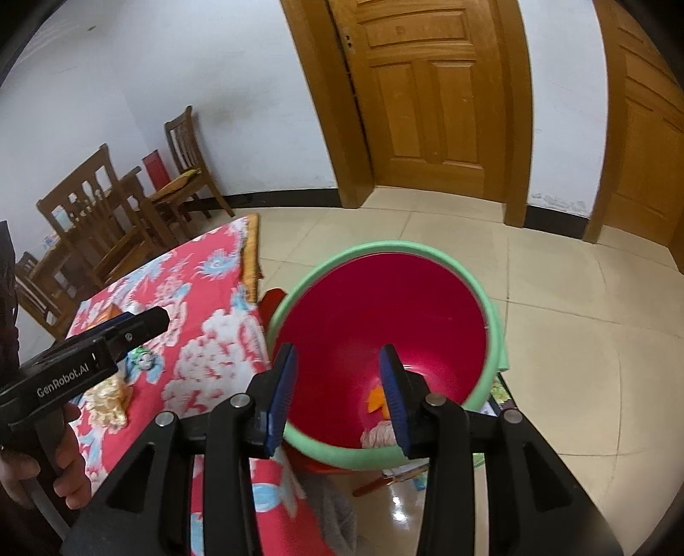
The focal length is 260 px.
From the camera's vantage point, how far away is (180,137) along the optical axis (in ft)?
4.729

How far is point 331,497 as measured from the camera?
0.222 metres

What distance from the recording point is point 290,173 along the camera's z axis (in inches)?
57.98

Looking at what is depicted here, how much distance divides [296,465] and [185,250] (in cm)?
40.3

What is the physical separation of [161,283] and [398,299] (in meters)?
0.379

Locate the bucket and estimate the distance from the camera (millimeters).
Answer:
[492,317], 207 millimeters

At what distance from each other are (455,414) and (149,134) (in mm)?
2784

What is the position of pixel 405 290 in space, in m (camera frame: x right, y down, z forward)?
(0.086, 0.009, 0.337)

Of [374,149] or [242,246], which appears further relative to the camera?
[374,149]

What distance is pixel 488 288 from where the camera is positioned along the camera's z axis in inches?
33.80

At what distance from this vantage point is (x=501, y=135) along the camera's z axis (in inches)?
36.76

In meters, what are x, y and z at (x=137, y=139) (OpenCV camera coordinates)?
(-2.033, -1.443, 1.743)

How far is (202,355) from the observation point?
0.239 meters

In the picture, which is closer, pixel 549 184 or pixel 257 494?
pixel 257 494

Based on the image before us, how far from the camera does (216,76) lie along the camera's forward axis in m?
1.084

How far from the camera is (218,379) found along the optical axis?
214 millimetres

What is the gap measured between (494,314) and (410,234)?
1.016m
